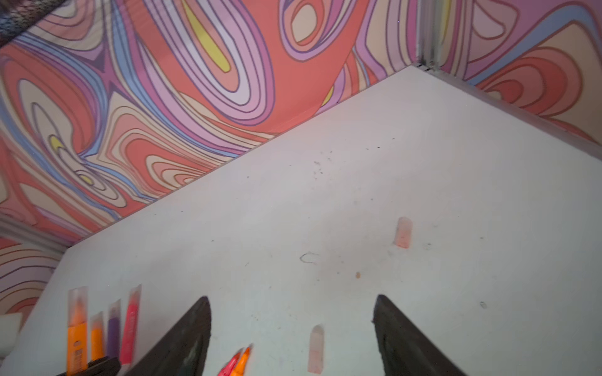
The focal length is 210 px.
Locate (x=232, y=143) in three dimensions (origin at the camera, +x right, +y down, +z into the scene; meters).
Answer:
(-0.157, -0.113, 0.589)

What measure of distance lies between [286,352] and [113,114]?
58.5 centimetres

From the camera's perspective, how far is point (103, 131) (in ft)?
1.673

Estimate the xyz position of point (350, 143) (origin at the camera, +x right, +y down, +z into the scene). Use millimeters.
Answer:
(128, -84, 434)

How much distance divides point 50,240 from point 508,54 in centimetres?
121.4

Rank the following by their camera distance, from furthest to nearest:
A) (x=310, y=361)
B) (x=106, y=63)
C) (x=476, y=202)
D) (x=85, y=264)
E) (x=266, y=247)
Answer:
1. (x=85, y=264)
2. (x=106, y=63)
3. (x=266, y=247)
4. (x=476, y=202)
5. (x=310, y=361)

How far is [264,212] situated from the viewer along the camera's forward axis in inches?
16.44

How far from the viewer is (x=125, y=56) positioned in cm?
43.2

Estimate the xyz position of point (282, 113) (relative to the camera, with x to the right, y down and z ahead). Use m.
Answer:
(-0.017, -0.184, 0.563)

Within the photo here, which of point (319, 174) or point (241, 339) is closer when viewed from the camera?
point (241, 339)

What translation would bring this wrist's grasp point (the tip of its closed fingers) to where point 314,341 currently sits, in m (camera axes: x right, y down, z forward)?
(0.032, 0.127, 0.165)

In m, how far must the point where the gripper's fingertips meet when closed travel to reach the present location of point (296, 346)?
0.218

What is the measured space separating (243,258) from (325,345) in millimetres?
184

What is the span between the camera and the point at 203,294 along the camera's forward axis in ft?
1.191

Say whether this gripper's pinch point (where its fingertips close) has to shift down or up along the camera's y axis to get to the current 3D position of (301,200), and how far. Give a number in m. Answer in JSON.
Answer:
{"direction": "up", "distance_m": 0.027}

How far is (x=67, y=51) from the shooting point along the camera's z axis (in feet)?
1.344

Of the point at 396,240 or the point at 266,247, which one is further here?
the point at 266,247

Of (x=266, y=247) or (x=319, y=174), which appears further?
(x=319, y=174)

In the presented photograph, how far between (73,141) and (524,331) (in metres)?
0.838

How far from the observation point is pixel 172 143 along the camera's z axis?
558 millimetres

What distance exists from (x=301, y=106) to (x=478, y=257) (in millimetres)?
459

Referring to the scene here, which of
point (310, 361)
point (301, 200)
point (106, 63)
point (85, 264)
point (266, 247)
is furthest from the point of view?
point (85, 264)

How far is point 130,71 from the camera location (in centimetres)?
44.8

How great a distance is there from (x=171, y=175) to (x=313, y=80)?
18.27 inches

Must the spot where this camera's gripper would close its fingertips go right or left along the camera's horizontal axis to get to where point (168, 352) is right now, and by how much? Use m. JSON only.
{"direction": "left", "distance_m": 0.036}

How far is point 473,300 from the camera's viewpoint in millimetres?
224

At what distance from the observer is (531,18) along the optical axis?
0.315 metres
